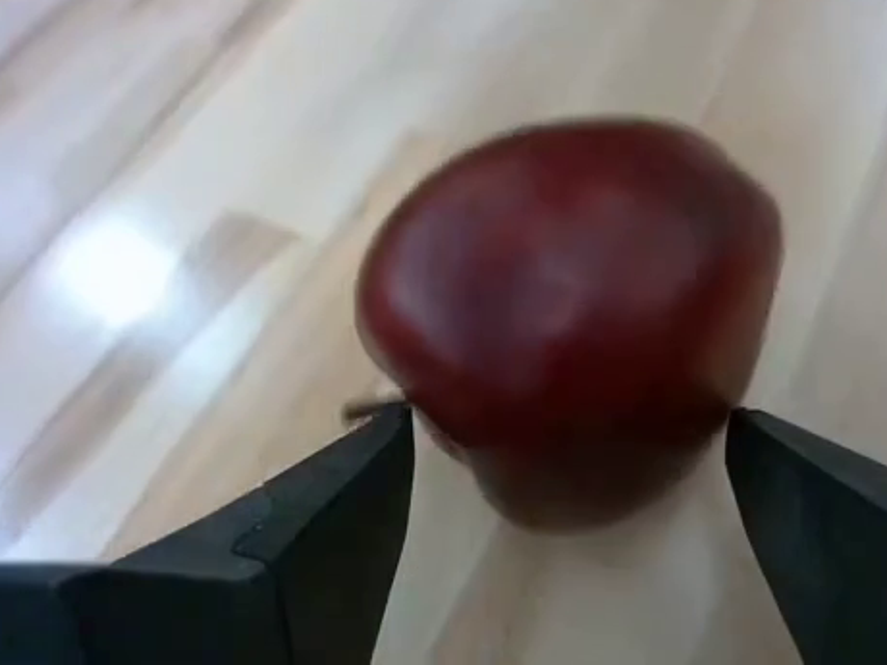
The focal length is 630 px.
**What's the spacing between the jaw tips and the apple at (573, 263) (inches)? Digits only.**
1.3

